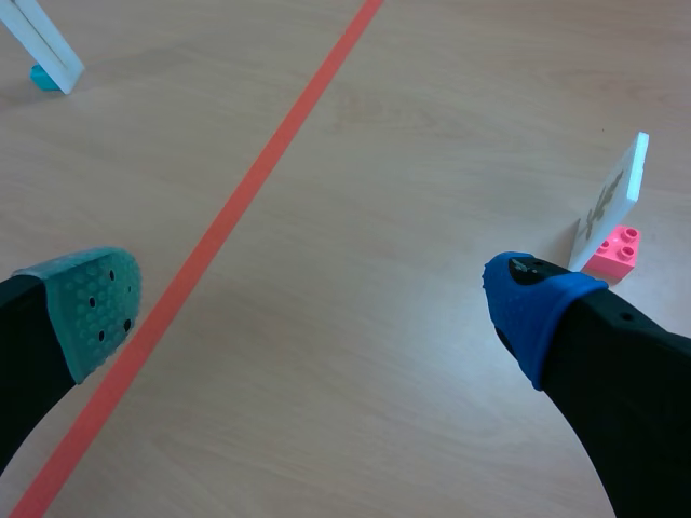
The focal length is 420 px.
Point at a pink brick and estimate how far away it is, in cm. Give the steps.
Pixel: (615, 256)
Edge pixels: (607, 274), (623, 226)
Span in pixels = √((623 - 607)² + (274 - 226)²) = 51 px
True span ≈ 3.8 cm
Depth = focal length × true span / span in pixels = 420 × 3.8 / 51 = 31.3 cm
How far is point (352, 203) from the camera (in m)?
0.36
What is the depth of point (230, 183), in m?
0.38
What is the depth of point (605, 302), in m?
0.08
